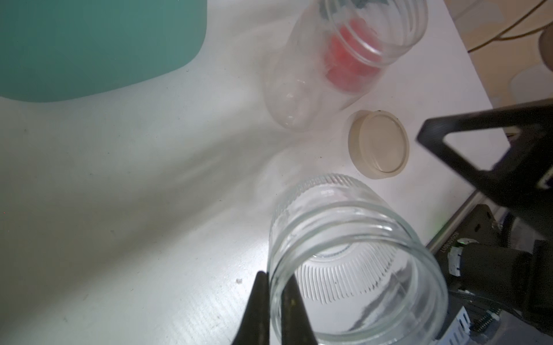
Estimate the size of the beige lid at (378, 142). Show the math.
Actual size ≈ 8.1 cm
Edge pixels: (378, 178), (379, 110)
Apparent size = √((379 − 378)² + (178 − 110)²) = 68 px
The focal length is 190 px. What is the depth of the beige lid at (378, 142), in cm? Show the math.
Distance = focal length × actual size / apparent size = 190 × 8.1 / 68 = 22.6 cm
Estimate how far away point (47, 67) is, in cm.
12.2
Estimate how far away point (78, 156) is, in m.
0.161
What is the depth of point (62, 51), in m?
0.116
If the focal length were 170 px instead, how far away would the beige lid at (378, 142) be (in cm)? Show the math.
Distance = focal length × actual size / apparent size = 170 × 8.1 / 68 = 20.2 cm
